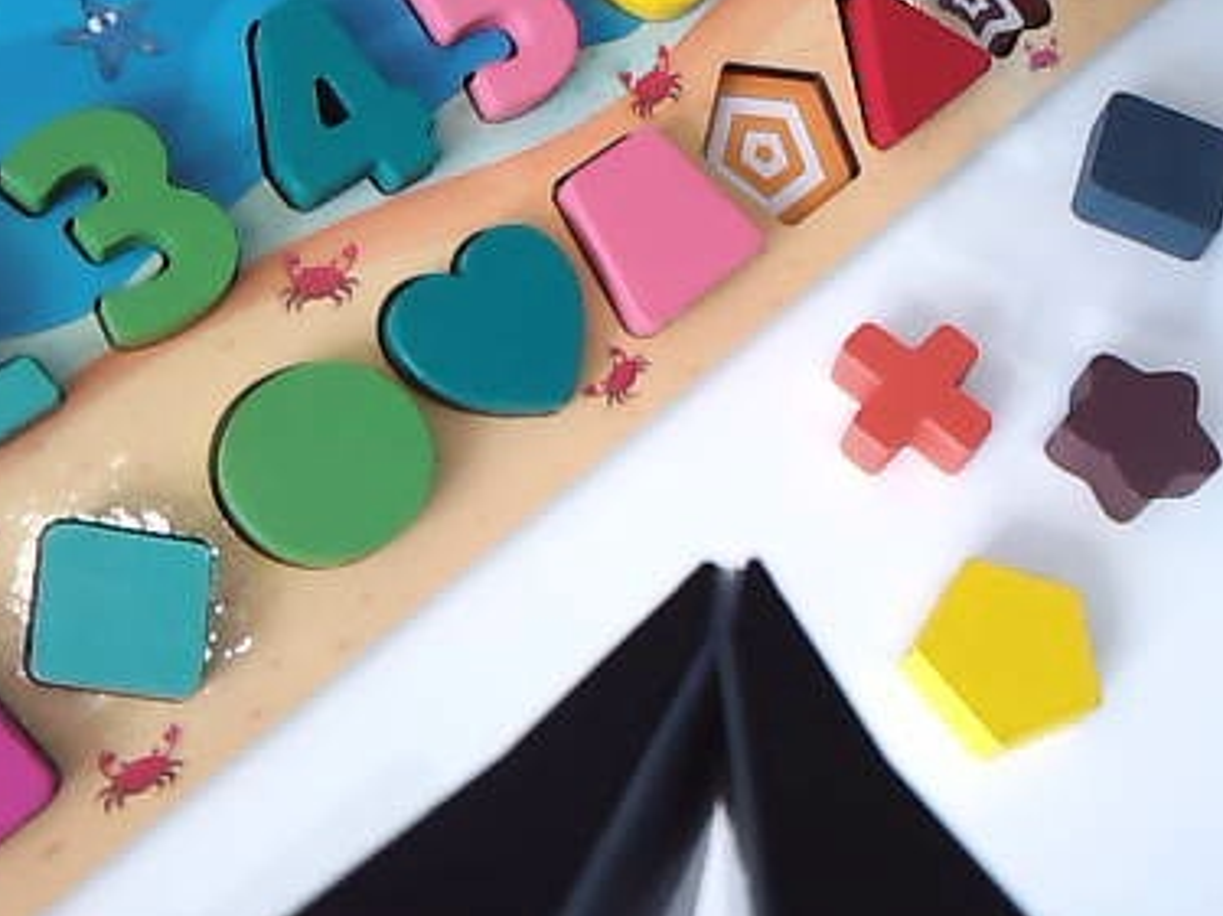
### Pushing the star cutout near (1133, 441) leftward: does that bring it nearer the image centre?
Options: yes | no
yes

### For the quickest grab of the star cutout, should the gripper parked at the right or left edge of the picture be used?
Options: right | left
right

